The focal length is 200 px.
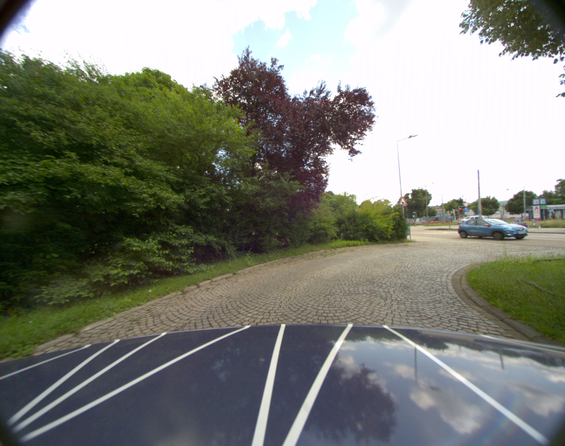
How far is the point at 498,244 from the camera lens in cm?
1337

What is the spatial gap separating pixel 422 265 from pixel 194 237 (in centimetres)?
944

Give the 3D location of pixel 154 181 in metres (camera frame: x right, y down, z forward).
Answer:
(-3.19, -1.09, 4.91)

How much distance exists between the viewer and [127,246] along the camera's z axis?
193 inches

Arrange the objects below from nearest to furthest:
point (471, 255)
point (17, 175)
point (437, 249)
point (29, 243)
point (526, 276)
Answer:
point (17, 175), point (29, 243), point (526, 276), point (471, 255), point (437, 249)

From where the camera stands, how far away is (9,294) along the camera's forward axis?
337cm

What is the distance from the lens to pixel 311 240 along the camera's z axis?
1328 centimetres

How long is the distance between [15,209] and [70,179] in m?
0.77

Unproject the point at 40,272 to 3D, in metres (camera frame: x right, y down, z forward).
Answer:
(-4.38, 0.85, 3.58)

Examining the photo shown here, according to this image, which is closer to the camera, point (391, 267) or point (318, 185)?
point (391, 267)

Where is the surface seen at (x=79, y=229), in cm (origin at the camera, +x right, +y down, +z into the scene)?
(-443, 9, 431)

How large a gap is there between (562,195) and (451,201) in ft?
117

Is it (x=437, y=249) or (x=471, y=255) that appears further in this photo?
(x=437, y=249)

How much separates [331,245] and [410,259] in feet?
17.9

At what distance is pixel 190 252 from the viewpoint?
7272mm

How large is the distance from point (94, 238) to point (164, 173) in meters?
2.24

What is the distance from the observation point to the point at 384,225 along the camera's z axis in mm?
15039

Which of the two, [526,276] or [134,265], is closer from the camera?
[134,265]

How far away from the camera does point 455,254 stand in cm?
1072

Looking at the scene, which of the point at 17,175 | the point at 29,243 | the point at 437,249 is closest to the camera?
the point at 17,175

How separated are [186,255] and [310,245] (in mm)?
9289

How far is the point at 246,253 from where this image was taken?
10.3 m

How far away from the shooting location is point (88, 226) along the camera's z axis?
14.1 ft
